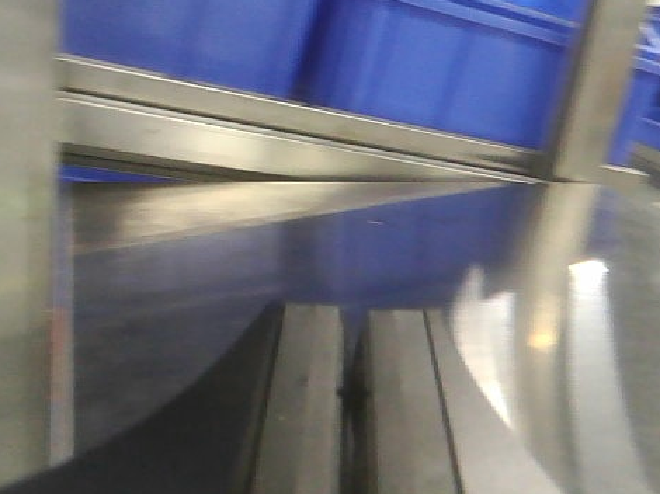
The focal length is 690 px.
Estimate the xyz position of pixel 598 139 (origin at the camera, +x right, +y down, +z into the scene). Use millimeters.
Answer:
(325, -130, 830)

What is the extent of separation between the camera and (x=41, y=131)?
53.5 cm

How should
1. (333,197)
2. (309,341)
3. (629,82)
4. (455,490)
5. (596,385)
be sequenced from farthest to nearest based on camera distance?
1. (629,82)
2. (333,197)
3. (596,385)
4. (309,341)
5. (455,490)

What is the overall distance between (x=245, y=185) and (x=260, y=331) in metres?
0.554

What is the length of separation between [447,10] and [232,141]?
0.945 feet

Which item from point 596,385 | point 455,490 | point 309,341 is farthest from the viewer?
point 596,385

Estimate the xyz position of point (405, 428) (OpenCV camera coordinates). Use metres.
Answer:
(0.009, 0.021, 0.083)

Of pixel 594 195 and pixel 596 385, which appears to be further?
pixel 594 195

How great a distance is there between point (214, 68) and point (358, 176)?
8.01 inches

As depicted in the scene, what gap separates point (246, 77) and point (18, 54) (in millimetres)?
305

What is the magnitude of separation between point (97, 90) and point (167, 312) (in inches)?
11.64

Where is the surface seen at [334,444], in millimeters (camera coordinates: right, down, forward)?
(1, 22, 81)

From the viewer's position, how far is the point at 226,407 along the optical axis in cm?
8.4

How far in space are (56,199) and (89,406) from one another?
273 mm

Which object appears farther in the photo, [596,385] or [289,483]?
[596,385]

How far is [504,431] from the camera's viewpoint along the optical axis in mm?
83

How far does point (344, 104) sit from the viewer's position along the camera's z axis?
2.547 ft

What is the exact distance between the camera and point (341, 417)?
0.289 feet

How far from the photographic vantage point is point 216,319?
0.425 metres

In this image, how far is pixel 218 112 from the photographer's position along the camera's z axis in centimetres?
67.9

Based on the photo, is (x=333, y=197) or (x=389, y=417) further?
(x=333, y=197)

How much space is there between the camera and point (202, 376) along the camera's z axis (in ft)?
0.304

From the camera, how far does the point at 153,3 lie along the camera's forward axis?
2.301 feet
